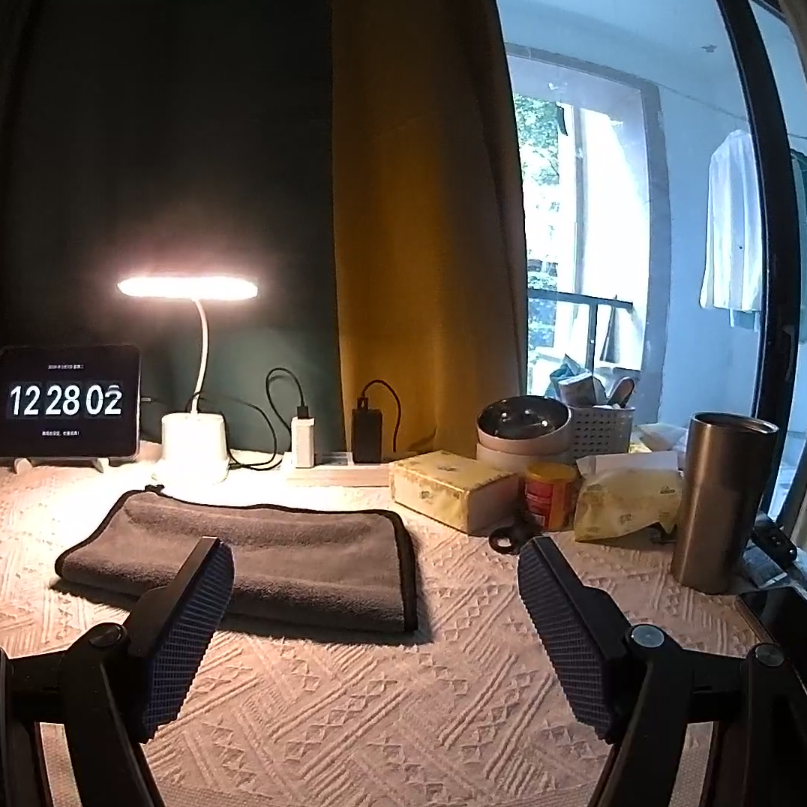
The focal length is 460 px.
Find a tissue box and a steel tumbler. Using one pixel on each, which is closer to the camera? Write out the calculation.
Tissue box: pixel (463, 493), depth: about 46.0 cm
Steel tumbler: pixel (729, 449), depth: about 29.6 cm
Depths: 29.6 < 46.0
Closer to the camera: steel tumbler
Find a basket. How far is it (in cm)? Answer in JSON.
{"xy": [600, 429], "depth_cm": 55.6}
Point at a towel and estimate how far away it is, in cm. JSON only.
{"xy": [342, 571], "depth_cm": 37.2}
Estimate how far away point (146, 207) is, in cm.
59.4
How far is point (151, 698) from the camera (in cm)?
6.3
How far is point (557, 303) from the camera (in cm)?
232.5
